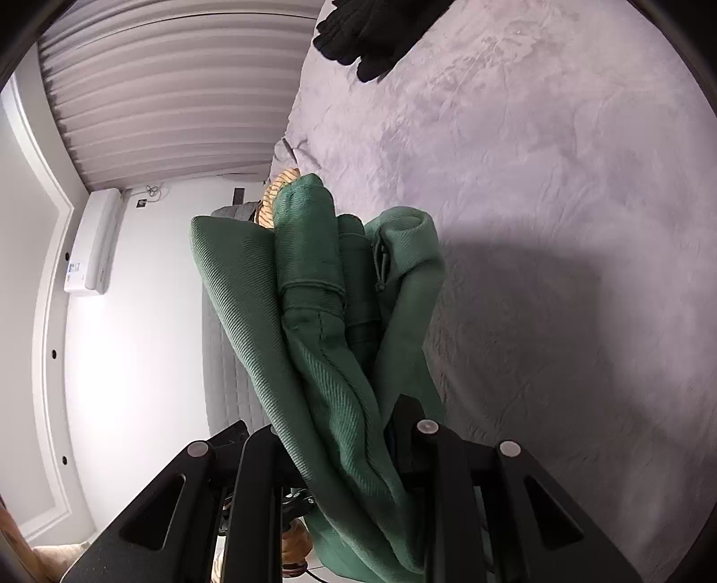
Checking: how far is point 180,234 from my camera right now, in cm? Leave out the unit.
179.2

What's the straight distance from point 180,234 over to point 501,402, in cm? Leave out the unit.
225.5

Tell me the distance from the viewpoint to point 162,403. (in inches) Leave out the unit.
56.9

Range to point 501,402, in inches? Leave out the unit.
7.0

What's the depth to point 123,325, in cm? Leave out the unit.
146.7

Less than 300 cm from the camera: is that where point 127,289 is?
yes

